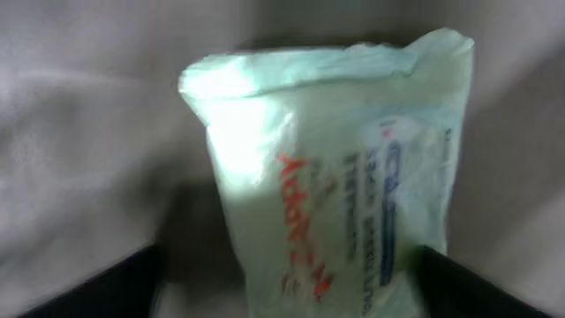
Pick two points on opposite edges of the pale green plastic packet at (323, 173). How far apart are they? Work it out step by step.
Actual size ≈ 7.1 cm
Endpoints: (214, 173), (455, 173)
Size in pixels = 455 − 214 = 241 px
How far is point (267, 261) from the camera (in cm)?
7.8
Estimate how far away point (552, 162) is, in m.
0.120
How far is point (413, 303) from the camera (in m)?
0.092
